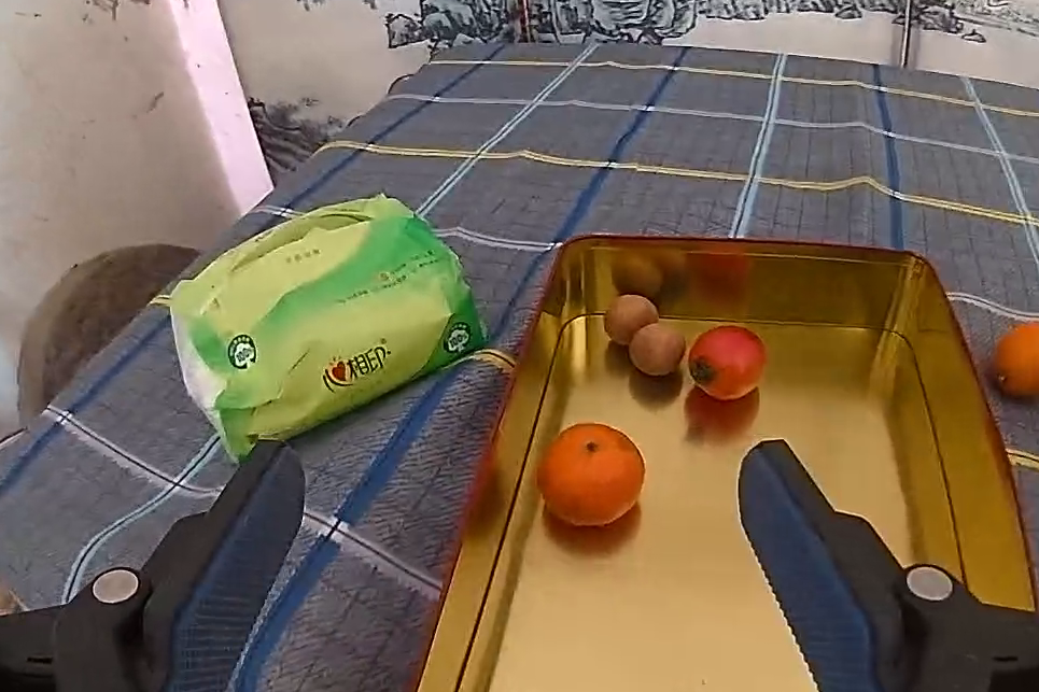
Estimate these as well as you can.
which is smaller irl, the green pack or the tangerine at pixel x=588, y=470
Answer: tangerine
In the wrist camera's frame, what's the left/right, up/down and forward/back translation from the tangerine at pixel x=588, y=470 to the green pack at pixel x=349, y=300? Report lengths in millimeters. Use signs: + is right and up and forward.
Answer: -98, 56, 59
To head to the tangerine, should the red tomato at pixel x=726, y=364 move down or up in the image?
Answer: down
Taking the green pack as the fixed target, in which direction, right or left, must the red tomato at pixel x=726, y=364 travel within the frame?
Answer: left
